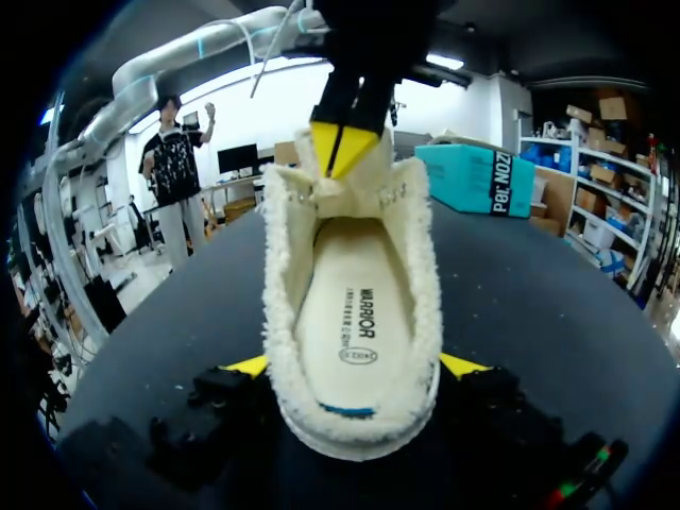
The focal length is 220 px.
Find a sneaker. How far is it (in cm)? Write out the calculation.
Location: (353, 329)
Opposite edges: (263, 297), (439, 293)
Size in the image = √((439 − 263)² + (297 − 293)²) = 176 px
True size ≈ 7.3 cm
Depth = focal length × true size / size in the image = 220 × 7.3 / 176 = 9.1 cm
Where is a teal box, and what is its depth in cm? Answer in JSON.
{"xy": [475, 180], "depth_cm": 38.5}
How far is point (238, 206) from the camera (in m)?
2.699
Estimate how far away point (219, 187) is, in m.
2.501
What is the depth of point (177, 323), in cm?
14.9
